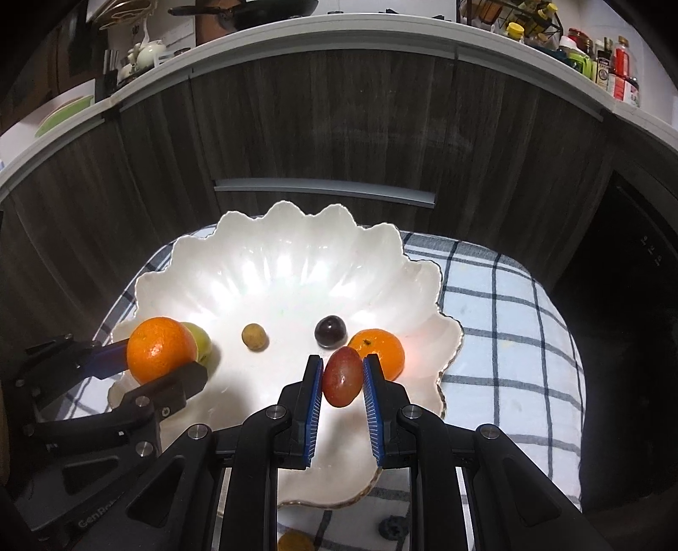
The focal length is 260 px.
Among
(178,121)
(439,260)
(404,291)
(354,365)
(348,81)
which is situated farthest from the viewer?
(178,121)

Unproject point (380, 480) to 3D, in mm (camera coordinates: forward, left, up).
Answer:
(157, -28, -140)

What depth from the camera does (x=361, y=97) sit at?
40.2 centimetres

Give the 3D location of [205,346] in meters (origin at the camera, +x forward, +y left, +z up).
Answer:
(0.195, 0.115, -0.045)

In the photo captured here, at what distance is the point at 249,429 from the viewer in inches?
2.48

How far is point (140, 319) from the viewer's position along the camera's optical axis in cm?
18.9

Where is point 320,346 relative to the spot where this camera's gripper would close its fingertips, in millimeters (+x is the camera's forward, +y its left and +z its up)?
(100, 21, -11)

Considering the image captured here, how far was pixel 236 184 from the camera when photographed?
2.020ft

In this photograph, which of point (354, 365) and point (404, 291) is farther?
point (404, 291)

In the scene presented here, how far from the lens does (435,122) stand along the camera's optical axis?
1.328 feet

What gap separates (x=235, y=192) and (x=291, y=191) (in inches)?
6.77

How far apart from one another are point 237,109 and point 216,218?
0.361m

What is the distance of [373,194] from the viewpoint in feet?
1.830

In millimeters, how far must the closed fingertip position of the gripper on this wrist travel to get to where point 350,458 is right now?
73

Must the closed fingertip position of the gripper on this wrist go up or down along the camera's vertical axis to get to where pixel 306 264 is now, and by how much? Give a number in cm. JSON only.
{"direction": "up", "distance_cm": 6.8}

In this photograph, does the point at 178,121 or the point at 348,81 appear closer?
the point at 348,81

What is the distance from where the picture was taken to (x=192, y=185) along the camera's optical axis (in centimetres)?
63.7

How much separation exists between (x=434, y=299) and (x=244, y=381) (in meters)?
0.173

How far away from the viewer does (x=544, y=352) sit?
212 mm

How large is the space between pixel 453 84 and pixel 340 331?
479 mm

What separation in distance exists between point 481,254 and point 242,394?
319mm

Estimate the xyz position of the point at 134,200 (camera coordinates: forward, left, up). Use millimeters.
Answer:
(671, 749, 335)

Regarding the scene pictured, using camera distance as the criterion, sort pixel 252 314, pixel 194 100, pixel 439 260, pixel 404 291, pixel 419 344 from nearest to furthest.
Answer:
pixel 419 344 → pixel 404 291 → pixel 252 314 → pixel 439 260 → pixel 194 100

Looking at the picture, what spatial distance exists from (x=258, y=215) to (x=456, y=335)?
64.2 centimetres

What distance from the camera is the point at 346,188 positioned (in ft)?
1.862

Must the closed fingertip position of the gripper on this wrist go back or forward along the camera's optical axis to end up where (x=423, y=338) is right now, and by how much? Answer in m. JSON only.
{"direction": "forward", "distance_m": 0.065}
